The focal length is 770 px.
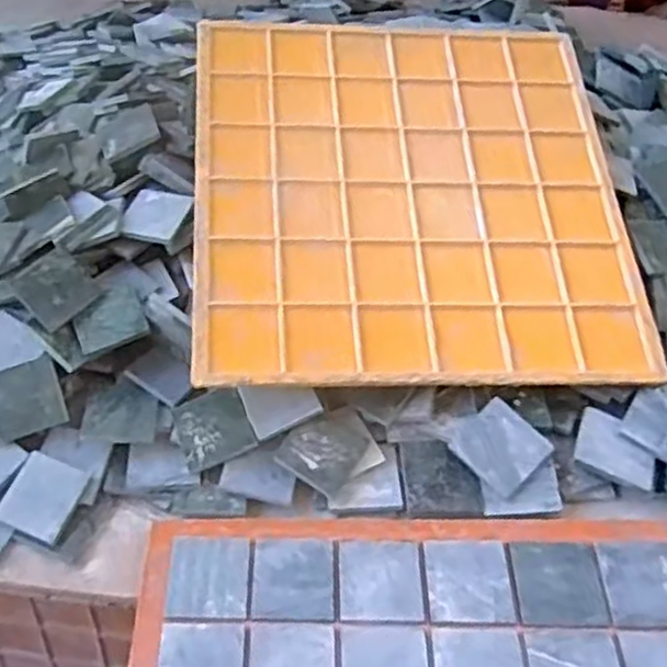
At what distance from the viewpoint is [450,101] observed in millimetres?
625

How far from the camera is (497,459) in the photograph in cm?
52.7

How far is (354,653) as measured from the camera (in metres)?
0.465

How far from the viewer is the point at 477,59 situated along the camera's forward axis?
2.109 feet

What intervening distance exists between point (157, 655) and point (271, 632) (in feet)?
0.221

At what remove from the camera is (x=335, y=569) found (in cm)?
49.4

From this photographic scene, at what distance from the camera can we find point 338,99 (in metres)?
0.613

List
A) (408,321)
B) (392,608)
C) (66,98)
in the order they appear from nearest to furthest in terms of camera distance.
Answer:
(392,608) < (408,321) < (66,98)

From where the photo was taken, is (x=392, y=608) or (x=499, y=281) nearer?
(x=392, y=608)

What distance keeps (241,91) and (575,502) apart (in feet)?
1.270

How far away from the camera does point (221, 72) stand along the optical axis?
0.606 m

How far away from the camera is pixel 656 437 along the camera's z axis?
0.535 m

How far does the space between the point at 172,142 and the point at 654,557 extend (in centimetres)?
45.0

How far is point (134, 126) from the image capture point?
61.3 cm

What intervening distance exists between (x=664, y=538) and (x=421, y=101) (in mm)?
357

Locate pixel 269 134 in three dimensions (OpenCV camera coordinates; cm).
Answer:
(-5.1, -15.7, 59.3)

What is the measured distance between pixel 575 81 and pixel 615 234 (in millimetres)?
145

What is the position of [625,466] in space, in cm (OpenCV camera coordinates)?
(18.7, 8.3, 52.8)

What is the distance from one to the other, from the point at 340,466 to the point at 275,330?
100mm

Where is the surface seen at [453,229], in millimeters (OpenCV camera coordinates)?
(89, -79, 581)

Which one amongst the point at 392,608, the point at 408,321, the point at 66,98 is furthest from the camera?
the point at 66,98

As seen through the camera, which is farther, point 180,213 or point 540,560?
point 180,213

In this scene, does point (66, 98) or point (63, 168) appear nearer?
point (63, 168)
